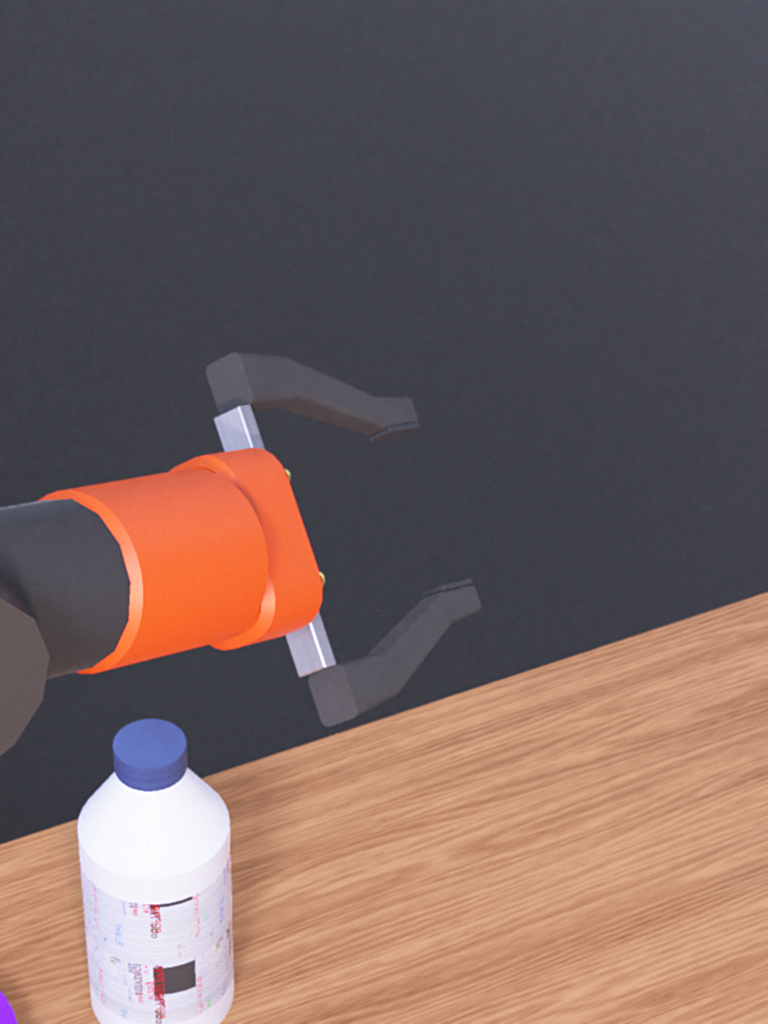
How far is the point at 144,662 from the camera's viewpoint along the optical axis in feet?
7.443

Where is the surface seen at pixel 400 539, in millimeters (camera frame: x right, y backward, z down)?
(16, -2418, 27)

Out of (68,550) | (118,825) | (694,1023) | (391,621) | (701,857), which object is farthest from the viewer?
(391,621)

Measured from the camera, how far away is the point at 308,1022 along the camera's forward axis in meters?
1.108

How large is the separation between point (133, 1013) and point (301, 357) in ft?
5.329

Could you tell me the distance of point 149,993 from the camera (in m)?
1.074

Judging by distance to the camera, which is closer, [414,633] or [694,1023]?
[414,633]

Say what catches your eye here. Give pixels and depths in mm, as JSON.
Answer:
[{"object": "bottle", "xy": [157, 886], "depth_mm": 1034}]

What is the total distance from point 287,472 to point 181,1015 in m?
0.386

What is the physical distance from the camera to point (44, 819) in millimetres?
2108

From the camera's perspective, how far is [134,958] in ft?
3.483

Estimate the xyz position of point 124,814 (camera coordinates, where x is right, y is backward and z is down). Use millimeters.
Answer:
(-107, -1031, 125)

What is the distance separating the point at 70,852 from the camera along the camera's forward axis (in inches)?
46.77

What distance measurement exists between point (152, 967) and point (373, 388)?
159.1 cm

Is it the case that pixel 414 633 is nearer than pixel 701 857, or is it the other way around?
pixel 414 633

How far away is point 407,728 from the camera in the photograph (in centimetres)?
126.1

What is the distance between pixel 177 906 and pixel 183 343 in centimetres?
167.6

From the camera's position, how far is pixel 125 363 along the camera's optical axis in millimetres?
2647
